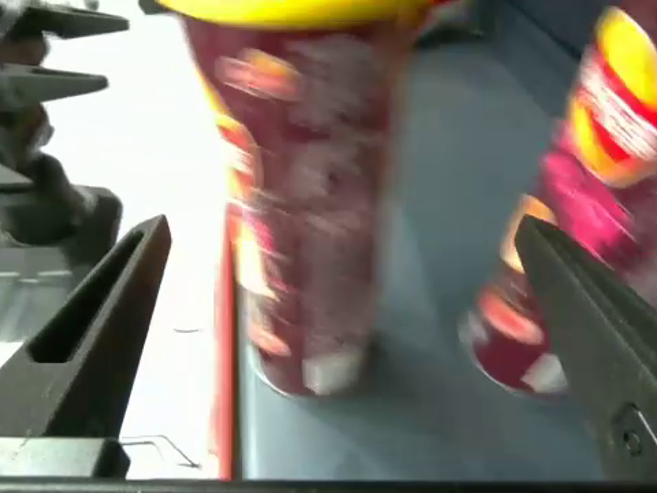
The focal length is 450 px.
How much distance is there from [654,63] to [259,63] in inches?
3.96

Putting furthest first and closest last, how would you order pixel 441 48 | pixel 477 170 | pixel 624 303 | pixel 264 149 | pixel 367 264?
1. pixel 441 48
2. pixel 477 170
3. pixel 367 264
4. pixel 264 149
5. pixel 624 303

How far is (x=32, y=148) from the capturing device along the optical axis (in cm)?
39.7

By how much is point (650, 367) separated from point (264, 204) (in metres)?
0.10

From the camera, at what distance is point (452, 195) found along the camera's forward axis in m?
0.37

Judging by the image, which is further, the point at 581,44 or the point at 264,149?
the point at 581,44

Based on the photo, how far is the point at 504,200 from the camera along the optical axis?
363 millimetres

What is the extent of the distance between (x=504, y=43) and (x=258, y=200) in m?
0.48

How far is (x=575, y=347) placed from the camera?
3.90 inches

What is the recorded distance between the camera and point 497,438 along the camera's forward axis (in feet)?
0.79

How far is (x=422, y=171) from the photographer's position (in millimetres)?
386

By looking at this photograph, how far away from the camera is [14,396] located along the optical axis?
0.07m

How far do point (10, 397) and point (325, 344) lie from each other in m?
0.15

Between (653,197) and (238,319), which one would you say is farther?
(238,319)

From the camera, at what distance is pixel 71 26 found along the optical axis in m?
0.39

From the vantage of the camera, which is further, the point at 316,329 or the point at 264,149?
the point at 316,329

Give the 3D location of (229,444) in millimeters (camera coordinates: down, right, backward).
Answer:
(110, -56, -246)

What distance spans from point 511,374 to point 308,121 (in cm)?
19.9

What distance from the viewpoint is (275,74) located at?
103 mm

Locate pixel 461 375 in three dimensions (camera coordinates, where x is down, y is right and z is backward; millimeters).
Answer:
(76, 78, -268)

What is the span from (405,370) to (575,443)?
3.66 inches

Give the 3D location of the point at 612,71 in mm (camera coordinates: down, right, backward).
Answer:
(-50, 81, -131)

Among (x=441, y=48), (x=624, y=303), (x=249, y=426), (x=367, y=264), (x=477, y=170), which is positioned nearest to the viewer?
(x=624, y=303)
